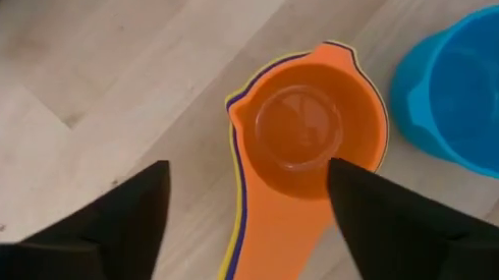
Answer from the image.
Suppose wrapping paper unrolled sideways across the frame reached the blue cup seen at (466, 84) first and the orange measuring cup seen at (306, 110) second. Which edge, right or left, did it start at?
right

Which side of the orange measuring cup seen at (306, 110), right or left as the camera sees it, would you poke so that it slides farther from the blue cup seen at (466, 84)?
right

